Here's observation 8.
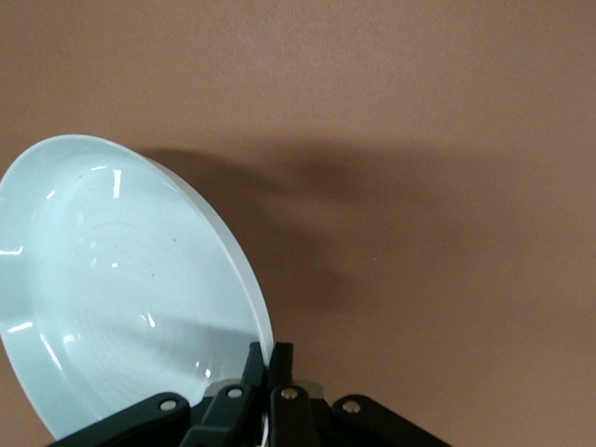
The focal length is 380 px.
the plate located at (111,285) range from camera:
20.4 centimetres.
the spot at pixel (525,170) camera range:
22.8 centimetres.
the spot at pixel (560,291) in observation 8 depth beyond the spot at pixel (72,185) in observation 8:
6.3 centimetres.
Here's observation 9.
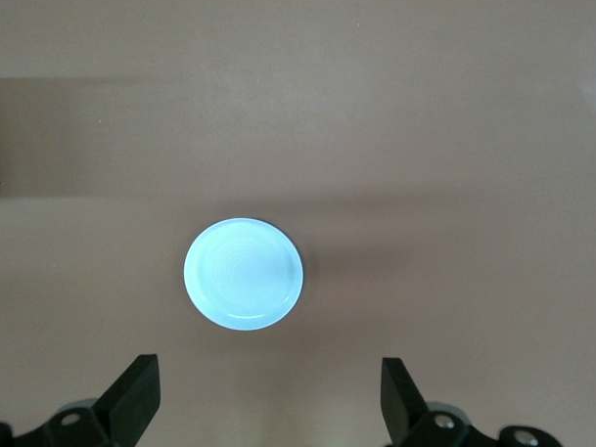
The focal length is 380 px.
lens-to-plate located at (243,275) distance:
60.6 centimetres.
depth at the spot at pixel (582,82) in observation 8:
21.2 centimetres.
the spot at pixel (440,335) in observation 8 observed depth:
26.6 centimetres.
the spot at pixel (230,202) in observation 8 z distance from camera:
24.4 centimetres.
